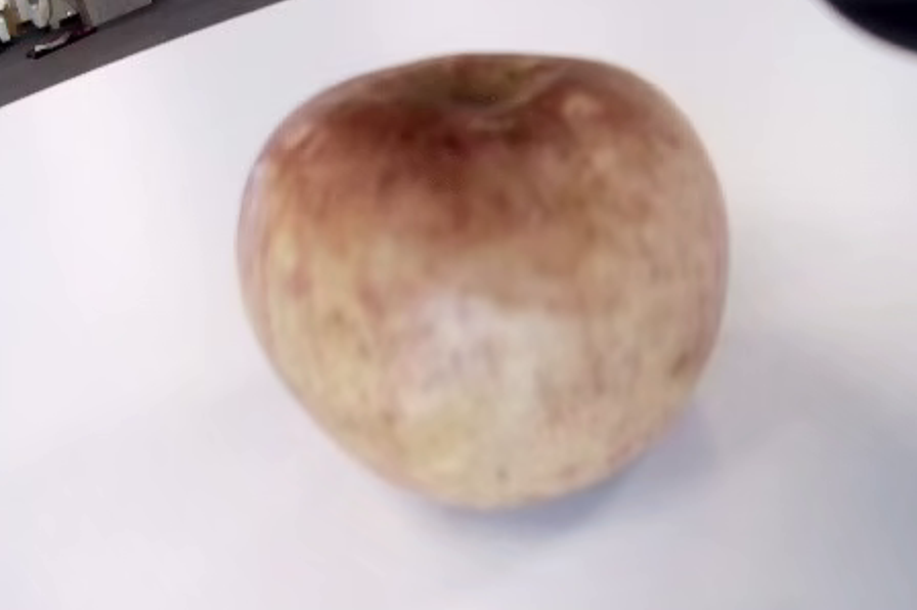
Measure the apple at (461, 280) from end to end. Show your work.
True size ~ 6.8 cm
Opposite edges: (240, 280), (725, 280)
Apparent size = 725 - 240 = 485 px
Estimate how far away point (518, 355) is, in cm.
9.8
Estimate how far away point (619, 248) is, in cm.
10.0
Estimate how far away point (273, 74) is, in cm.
41.9
